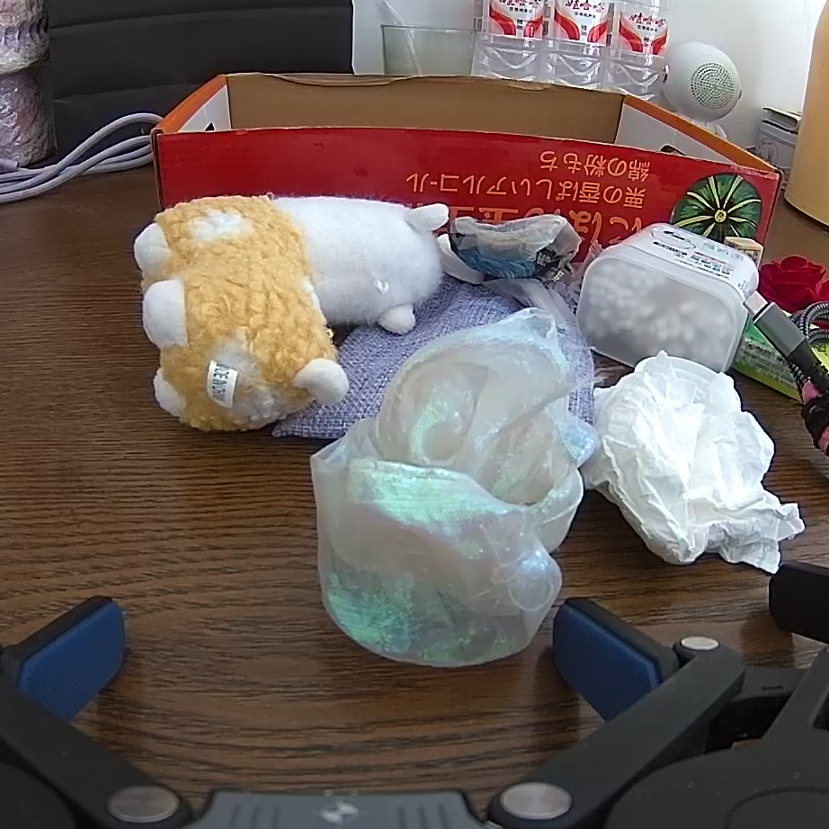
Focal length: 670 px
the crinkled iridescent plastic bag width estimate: 2.3 in
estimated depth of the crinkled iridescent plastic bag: 4.8 in
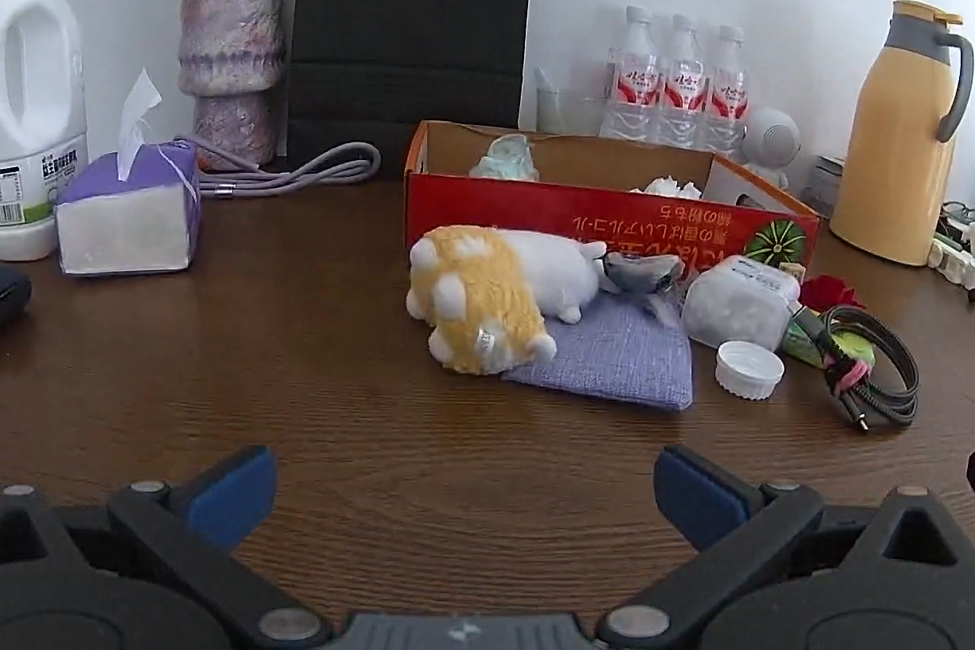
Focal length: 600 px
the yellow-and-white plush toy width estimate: 4.1 in
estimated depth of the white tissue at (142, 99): 13.6 in
